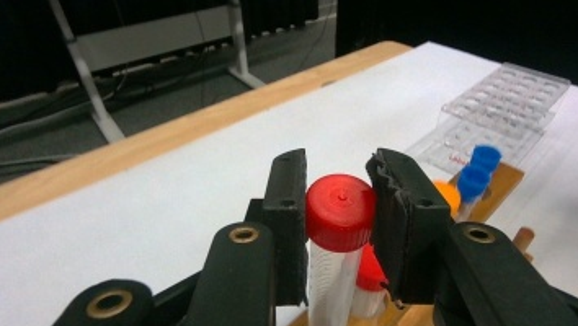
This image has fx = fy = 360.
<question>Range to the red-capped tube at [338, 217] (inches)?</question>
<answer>3.3 in</answer>
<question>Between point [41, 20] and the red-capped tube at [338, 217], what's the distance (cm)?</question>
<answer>214.8 cm</answer>
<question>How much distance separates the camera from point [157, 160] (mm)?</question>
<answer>422 mm</answer>
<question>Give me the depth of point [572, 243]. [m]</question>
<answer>0.300 m</answer>
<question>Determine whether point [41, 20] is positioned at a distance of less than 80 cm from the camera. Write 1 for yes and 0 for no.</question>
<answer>0</answer>
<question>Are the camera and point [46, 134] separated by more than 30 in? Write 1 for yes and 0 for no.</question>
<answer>1</answer>
